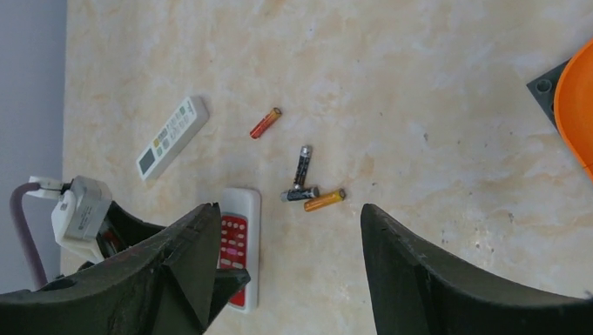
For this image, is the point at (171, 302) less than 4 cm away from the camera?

Nope

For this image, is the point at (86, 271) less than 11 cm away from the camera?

Yep

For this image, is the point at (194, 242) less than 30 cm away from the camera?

Yep

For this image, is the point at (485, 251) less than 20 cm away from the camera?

Nope

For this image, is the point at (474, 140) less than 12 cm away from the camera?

Nope

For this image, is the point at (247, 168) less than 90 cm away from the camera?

Yep

